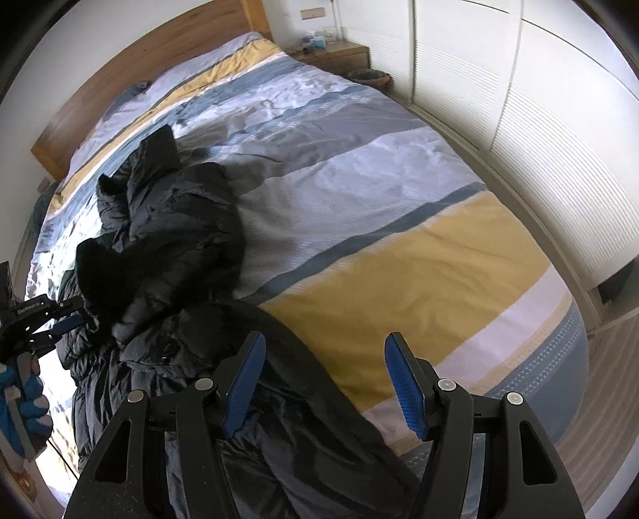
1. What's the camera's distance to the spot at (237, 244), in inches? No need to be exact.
12 in.
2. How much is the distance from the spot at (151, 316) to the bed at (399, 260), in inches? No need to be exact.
13 in.
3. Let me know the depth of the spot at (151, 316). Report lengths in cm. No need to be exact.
26 cm.
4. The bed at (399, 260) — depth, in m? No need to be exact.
0.31 m.
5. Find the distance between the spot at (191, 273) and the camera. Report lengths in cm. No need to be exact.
27 cm.
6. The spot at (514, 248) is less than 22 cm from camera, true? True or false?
False.
